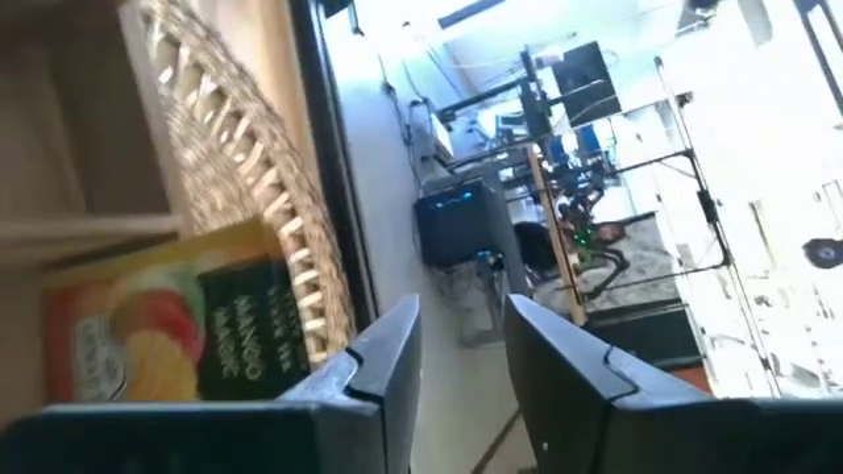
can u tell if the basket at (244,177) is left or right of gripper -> left
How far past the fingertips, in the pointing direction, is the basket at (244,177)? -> 0.146m
